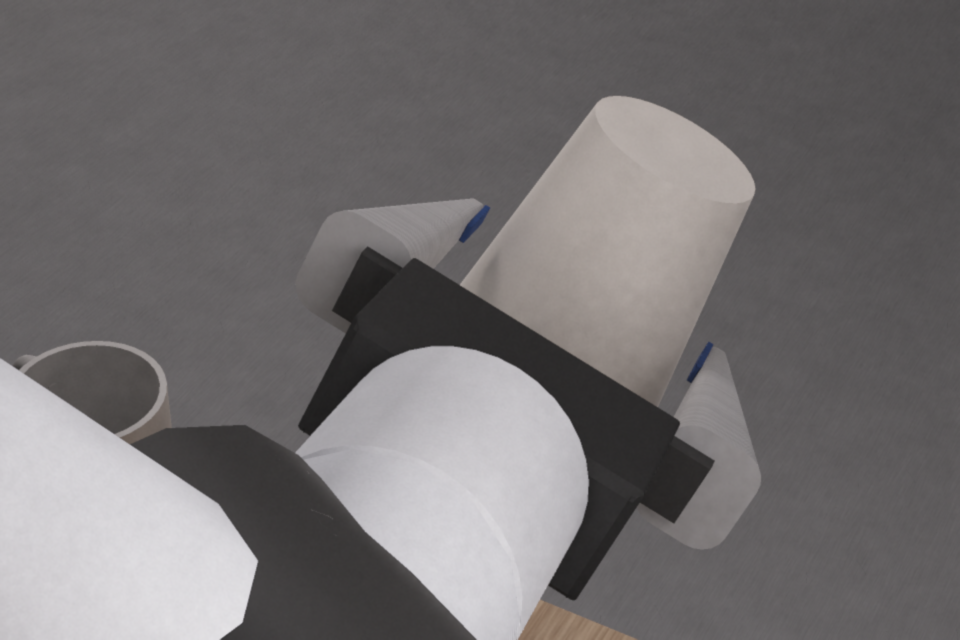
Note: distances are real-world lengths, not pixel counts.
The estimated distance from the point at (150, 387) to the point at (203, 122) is 1.96 meters.
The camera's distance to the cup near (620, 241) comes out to 0.63 meters.
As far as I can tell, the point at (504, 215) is 2.59 meters from the camera.
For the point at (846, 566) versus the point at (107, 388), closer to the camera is the point at (107, 388).
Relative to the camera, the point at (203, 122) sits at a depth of 2.76 meters.
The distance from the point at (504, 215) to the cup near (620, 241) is 1.97 meters.
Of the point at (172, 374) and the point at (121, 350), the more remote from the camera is the point at (172, 374).
